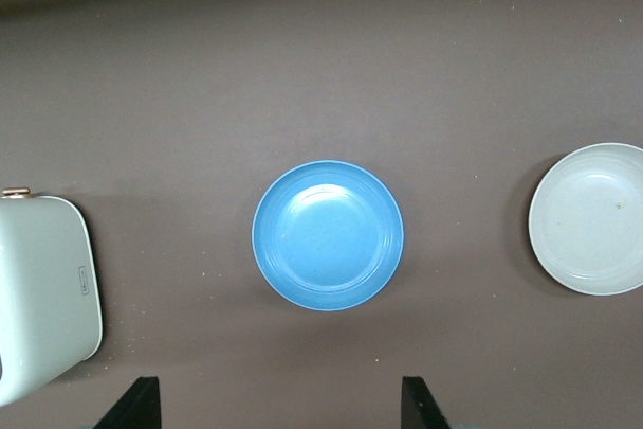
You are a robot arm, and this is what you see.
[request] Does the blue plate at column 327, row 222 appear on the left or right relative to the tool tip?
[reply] right
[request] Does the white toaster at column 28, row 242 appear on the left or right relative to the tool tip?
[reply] left
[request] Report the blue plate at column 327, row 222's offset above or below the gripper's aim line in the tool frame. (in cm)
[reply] up by 3.7 centimetres
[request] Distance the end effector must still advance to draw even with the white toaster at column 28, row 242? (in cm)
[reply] 28.4 centimetres
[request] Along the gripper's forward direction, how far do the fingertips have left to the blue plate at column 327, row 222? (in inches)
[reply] 15.5 inches
